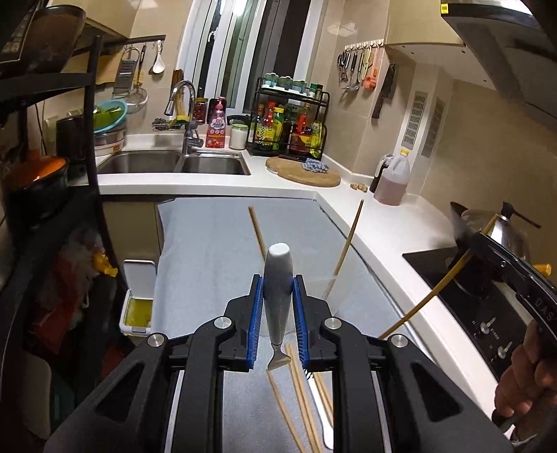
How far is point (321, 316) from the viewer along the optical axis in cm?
8.4

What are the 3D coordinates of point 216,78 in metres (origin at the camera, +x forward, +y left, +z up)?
(1.018, 0.361, 0.855)

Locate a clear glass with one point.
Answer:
[335,290]

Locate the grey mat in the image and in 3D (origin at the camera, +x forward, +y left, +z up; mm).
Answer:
(207, 251), at (490, 165, -58)

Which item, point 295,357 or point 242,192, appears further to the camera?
point 242,192

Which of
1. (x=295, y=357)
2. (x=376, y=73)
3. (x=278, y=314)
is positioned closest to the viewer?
(x=278, y=314)

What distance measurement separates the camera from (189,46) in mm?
864

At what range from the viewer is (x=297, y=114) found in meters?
1.077

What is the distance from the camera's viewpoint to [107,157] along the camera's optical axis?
0.777 m

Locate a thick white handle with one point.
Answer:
[277, 279]

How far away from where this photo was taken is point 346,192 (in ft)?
2.870

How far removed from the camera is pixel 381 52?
63.6 cm

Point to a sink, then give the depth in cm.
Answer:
(175, 163), 87.9 cm

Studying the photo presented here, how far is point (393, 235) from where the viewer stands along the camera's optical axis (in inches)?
24.59

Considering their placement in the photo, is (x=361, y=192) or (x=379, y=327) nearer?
(x=379, y=327)

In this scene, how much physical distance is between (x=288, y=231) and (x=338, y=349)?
555 mm

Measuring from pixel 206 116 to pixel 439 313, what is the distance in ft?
4.236

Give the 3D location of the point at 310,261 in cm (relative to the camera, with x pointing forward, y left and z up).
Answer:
(53.0, -7.9, -8.5)

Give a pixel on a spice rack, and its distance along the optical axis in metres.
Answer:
(289, 126), 1.106 metres

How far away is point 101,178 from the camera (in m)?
0.590

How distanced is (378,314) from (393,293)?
0.069m

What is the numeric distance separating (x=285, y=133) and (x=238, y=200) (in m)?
0.607
